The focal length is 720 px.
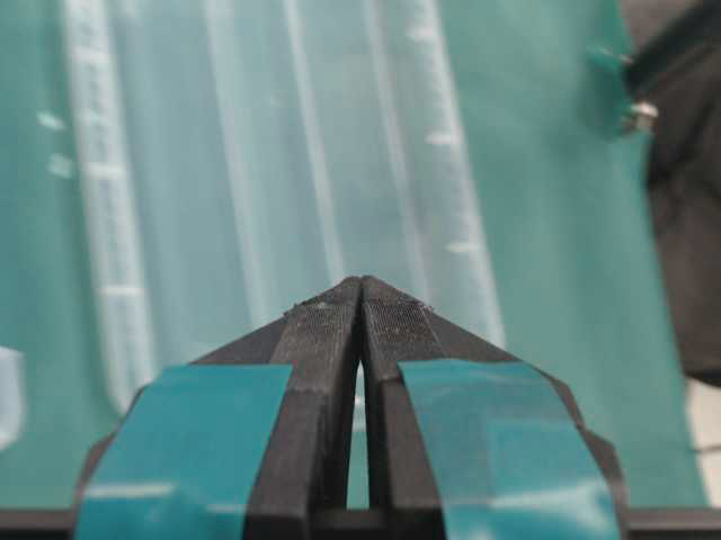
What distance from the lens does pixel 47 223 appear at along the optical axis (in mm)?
356

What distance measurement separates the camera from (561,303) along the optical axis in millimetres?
396

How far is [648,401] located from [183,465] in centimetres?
37.7

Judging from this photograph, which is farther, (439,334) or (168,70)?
(168,70)

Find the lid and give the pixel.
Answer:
(282, 169)

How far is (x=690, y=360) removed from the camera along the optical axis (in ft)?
1.478

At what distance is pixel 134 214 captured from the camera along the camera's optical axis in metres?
0.365

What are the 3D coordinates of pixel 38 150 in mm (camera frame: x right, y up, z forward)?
(-156, 58, 362)

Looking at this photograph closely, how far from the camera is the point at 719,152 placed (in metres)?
0.472

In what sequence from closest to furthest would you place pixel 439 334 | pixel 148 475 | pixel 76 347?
pixel 148 475 < pixel 439 334 < pixel 76 347

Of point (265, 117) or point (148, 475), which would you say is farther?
point (265, 117)

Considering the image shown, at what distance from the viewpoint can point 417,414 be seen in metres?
0.079

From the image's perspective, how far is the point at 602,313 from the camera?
39.8cm

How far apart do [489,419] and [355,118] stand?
33.3 centimetres

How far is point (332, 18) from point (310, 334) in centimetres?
33.1

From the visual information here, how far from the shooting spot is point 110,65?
0.372m

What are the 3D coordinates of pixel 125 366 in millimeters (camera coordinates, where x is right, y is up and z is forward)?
(-109, -50, 351)

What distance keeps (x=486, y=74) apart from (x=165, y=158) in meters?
0.187
